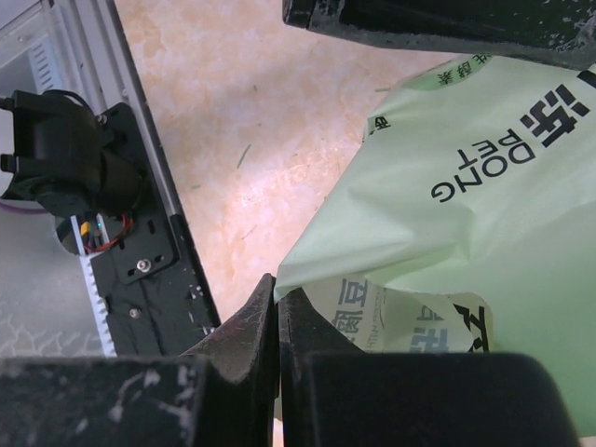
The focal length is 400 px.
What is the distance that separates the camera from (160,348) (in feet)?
1.301

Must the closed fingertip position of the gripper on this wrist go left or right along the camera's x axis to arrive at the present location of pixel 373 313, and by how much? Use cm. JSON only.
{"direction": "right", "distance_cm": 3.3}

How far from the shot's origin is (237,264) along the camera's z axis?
0.392m

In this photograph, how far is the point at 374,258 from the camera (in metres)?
0.126

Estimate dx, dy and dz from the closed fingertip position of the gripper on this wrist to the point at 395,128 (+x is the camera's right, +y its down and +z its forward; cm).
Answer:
(4.0, -5.4, -0.8)

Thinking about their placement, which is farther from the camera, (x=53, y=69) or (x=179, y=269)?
(x=53, y=69)

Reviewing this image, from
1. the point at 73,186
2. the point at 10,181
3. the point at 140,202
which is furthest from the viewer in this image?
the point at 140,202

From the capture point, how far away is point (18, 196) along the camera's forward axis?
30.6 cm

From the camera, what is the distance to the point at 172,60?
45.3 cm

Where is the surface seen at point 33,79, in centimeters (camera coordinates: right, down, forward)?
(-34.1, -18.6, 51.0)

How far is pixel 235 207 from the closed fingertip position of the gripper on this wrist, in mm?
262

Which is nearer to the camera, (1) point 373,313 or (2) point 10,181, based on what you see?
(1) point 373,313

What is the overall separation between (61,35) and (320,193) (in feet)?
1.336

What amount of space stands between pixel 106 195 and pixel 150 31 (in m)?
0.220

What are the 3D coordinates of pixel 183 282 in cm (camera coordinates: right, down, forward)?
(-11.5, 6.0, 40.4)

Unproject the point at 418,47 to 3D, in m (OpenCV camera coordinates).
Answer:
(0.028, -0.041, 0.094)

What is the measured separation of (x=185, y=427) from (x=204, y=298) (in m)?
0.379

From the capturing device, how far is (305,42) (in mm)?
406

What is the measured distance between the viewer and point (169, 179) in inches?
17.04

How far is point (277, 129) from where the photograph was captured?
401 millimetres

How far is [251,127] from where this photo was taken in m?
0.410

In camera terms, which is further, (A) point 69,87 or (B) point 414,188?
(A) point 69,87

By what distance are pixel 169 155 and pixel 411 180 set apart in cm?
35.5

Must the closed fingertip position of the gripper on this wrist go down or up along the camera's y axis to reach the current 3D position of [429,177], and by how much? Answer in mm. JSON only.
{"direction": "up", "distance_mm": 36}

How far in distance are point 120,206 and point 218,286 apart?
0.419 ft

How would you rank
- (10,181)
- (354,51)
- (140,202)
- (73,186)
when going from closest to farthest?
1. (10,181)
2. (73,186)
3. (354,51)
4. (140,202)

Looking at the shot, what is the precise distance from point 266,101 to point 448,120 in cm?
30.0
